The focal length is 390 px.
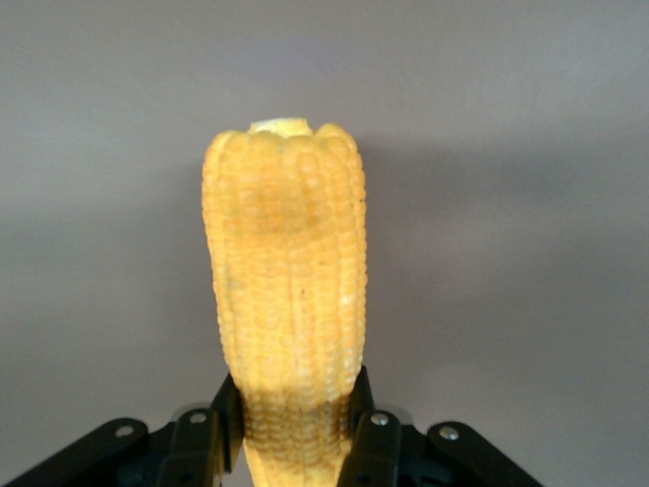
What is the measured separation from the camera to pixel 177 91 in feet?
0.572

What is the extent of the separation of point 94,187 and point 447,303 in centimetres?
18.2

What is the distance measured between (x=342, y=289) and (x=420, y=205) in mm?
85

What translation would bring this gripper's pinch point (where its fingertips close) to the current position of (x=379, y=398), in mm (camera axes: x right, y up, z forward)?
(40, -24, 51)

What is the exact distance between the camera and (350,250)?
0.119 meters

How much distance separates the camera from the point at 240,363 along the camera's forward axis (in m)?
0.126

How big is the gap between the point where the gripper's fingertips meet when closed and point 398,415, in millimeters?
77

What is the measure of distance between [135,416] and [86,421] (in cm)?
2.8

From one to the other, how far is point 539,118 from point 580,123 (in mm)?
19

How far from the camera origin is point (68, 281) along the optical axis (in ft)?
0.645

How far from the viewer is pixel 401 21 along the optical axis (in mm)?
168

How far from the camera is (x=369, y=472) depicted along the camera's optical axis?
0.087 m

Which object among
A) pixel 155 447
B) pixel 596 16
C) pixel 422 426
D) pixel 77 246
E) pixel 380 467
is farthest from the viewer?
pixel 422 426

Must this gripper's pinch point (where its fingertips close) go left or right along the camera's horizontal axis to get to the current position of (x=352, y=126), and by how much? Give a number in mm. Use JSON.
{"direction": "right", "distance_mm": 22}

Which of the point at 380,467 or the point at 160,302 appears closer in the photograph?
the point at 380,467

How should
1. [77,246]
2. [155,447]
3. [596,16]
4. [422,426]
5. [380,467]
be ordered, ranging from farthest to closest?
[422,426]
[77,246]
[596,16]
[155,447]
[380,467]

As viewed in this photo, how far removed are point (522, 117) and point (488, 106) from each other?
0.017 meters

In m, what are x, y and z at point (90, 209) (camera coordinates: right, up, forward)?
(-0.114, 0.017, 0.187)

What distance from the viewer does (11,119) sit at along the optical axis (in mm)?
177

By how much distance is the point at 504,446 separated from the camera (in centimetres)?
22.4

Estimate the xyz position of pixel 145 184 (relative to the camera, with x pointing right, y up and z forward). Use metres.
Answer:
(-0.086, 0.029, 0.185)

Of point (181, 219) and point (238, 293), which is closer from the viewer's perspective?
point (238, 293)

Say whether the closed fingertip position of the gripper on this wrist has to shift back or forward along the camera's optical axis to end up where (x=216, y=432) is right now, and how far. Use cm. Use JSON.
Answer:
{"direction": "back", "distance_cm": 5.3}

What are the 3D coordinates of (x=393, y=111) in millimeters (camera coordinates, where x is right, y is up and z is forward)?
(30, 61, 177)

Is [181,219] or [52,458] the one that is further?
[181,219]

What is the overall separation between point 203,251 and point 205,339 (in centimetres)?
4.8

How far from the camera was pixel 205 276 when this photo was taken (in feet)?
0.644
